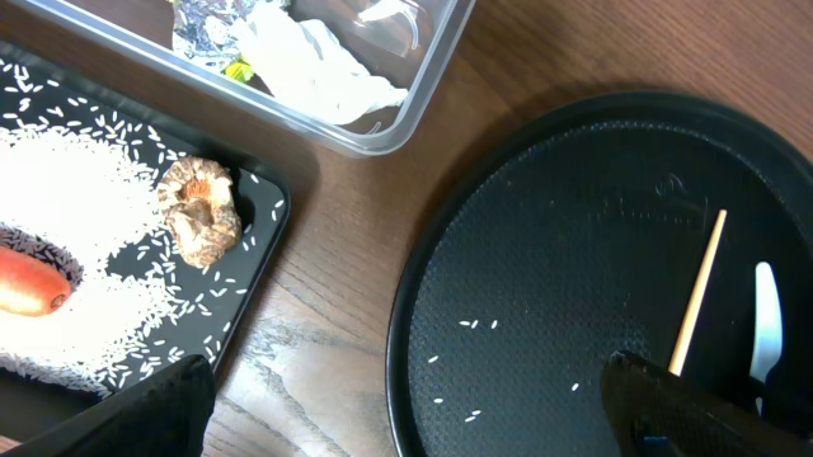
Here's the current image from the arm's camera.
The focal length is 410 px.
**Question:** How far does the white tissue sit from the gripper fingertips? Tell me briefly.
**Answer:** Close to 7.9 inches.

